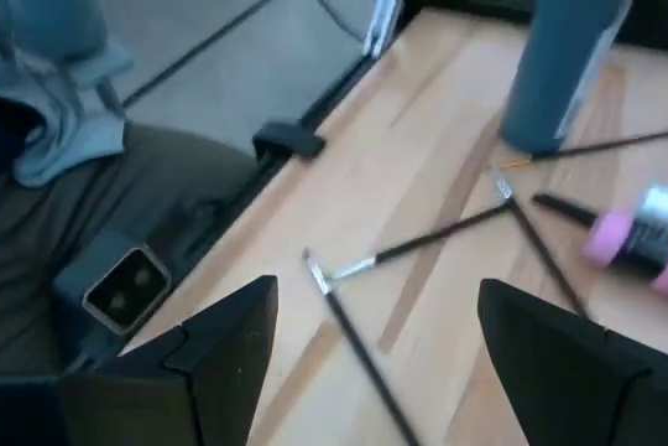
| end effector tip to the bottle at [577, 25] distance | 219 mm |
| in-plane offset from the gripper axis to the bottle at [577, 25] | right: 125 mm, up: 82 mm |
